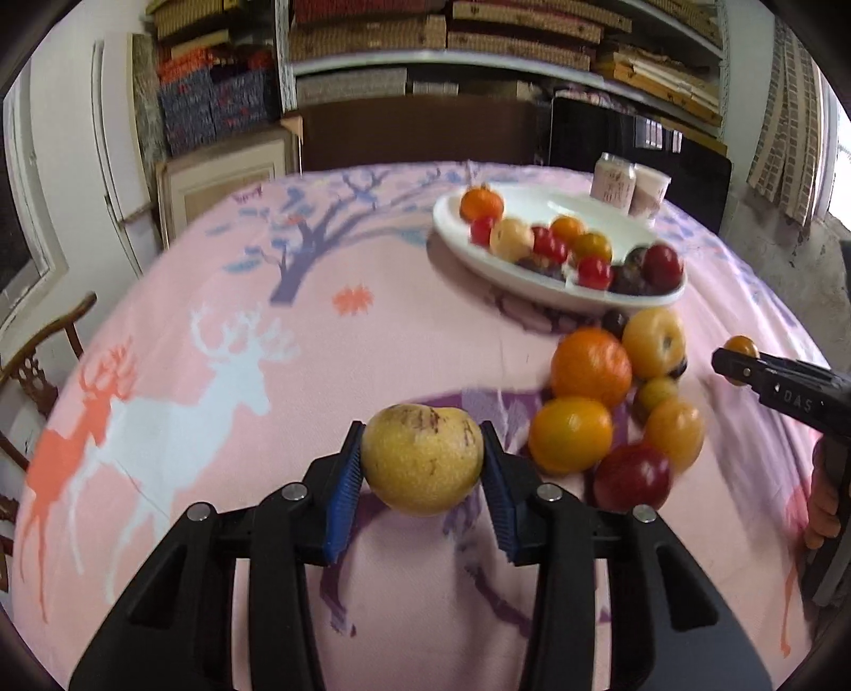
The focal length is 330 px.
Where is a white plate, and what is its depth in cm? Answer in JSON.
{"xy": [527, 202], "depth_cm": 36.2}
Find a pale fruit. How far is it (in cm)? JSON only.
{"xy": [420, 454], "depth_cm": 9.3}
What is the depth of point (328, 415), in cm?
17.1
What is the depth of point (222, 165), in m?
0.897
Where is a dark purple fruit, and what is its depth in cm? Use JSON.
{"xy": [612, 320], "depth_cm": 18.7}
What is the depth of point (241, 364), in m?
0.195
